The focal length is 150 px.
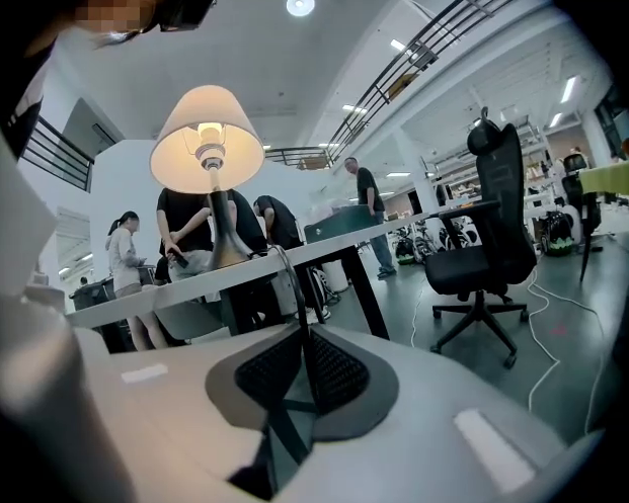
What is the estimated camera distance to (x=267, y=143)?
5935 mm

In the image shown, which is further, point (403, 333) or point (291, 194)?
point (291, 194)

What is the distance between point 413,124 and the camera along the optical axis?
208.1 cm

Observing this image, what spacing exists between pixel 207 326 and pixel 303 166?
494.1cm

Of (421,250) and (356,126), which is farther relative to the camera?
(356,126)

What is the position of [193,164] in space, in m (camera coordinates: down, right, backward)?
(-0.176, -0.242, -0.234)

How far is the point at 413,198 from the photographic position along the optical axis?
3.912 meters

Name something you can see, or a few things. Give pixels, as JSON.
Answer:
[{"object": "glossy grey floor", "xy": [557, 327]}, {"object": "black office chair", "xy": [491, 217]}, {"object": "cord", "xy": [297, 290]}]

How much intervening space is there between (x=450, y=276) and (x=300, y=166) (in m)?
4.884

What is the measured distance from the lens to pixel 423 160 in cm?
207.3

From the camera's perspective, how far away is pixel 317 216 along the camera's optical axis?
22.63 inches

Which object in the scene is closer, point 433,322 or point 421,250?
point 433,322

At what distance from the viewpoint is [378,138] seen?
259.0 cm

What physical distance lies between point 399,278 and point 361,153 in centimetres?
298.0

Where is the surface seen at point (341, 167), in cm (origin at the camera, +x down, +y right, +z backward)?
(-238.8, 78.7, -400.2)

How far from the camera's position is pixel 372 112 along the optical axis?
2.710 metres

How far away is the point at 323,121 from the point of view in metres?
4.962

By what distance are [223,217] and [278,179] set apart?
241.0 centimetres
